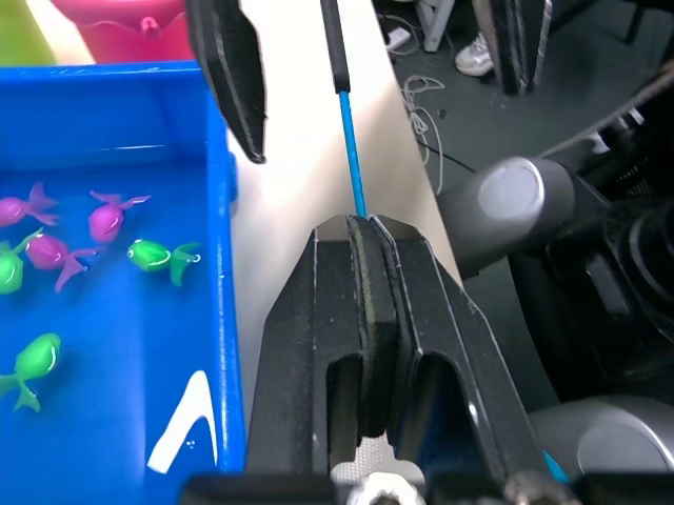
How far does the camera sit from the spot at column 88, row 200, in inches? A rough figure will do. approximately 9 in
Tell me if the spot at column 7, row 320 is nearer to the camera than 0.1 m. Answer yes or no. no
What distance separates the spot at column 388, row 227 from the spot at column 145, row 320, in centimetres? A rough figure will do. approximately 18 cm
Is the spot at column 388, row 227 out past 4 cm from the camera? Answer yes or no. yes
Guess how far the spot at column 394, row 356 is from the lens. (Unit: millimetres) approximately 62 mm
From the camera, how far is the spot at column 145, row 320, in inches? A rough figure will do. approximately 8 in
